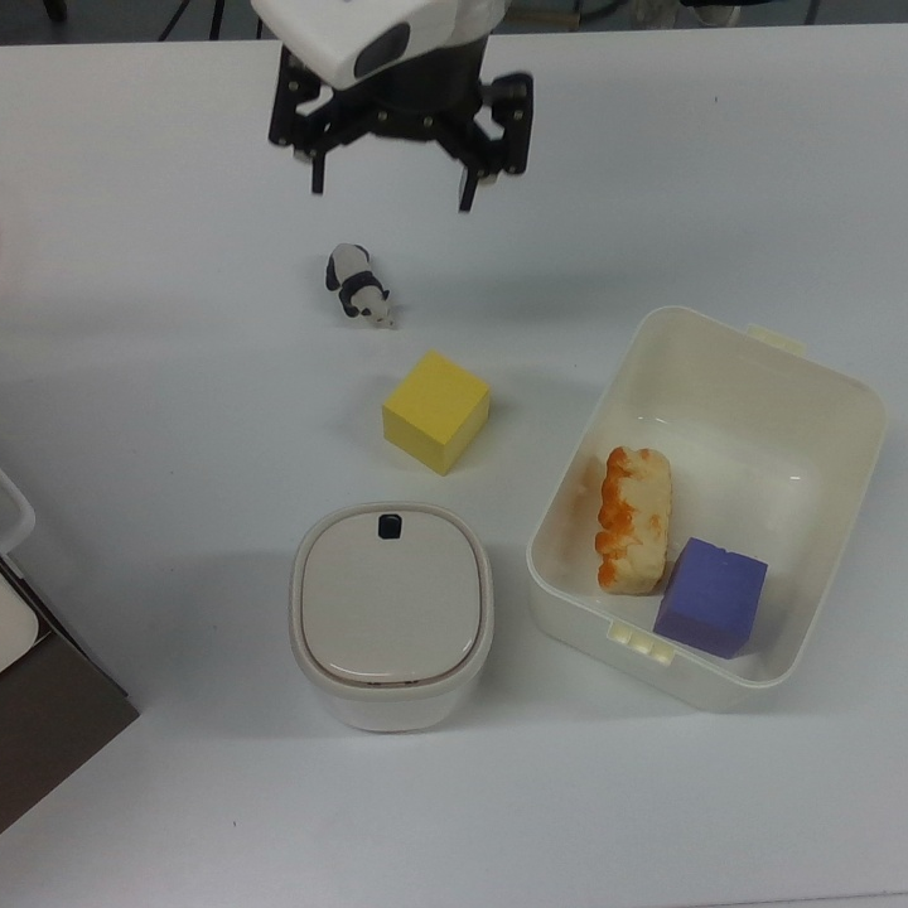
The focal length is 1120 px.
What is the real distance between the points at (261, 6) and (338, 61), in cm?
4.9
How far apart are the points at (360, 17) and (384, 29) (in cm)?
1.2
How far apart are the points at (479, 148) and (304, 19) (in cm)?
18.9
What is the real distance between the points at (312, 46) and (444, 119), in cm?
14.3
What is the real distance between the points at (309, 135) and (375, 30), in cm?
16.2
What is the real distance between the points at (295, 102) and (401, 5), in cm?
13.7
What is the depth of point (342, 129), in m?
0.637
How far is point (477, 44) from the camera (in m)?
0.566
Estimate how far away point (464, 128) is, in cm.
66.0
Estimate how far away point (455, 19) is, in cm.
52.7
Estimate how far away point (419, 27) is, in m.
0.517
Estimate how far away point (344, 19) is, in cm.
50.4
